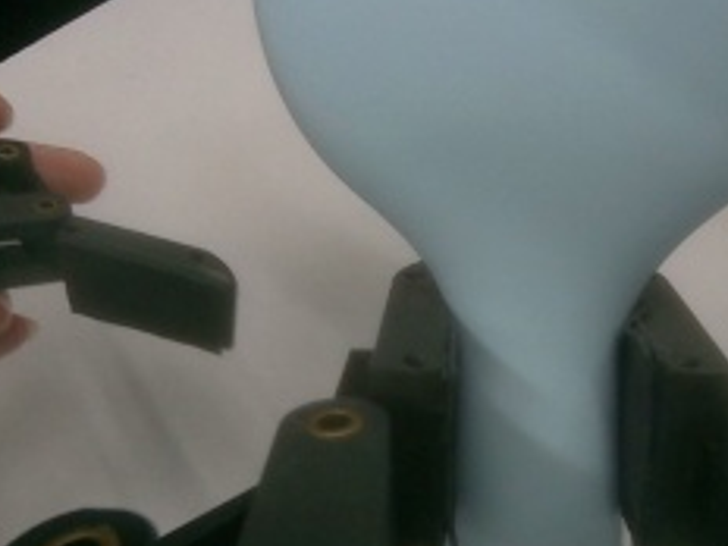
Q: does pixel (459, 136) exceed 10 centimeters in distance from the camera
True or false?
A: False.
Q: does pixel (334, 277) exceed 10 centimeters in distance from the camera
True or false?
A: True.
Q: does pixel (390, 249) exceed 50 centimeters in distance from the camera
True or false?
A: False.
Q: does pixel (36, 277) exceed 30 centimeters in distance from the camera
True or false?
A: False.
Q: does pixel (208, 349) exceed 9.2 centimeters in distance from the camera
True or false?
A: True.
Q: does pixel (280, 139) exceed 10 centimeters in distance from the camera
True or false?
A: True.
